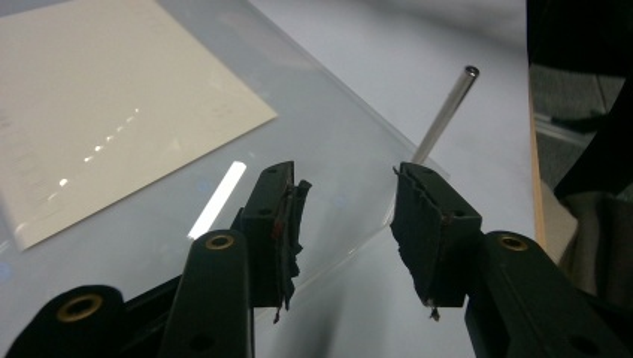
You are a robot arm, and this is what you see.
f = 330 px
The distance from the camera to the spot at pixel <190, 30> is 25 cm.
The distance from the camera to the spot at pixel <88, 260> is 14 cm.
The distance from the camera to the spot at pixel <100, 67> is 21 cm.
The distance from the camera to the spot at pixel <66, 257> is 14 cm.
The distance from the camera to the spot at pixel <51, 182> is 16 cm.
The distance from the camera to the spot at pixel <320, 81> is 22 cm.
